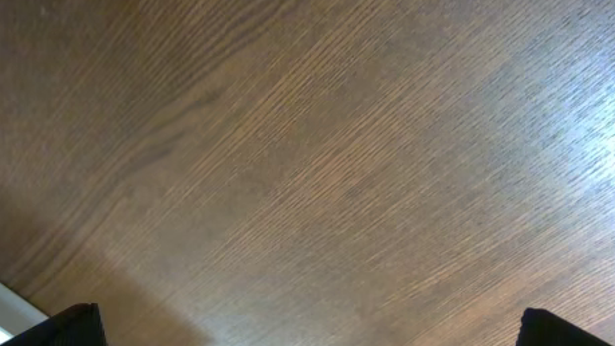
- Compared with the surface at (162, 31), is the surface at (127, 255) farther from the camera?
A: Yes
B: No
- A
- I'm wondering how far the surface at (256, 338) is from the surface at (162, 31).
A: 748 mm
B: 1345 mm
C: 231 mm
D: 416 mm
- C
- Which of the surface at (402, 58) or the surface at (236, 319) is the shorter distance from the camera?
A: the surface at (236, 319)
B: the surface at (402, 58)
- B
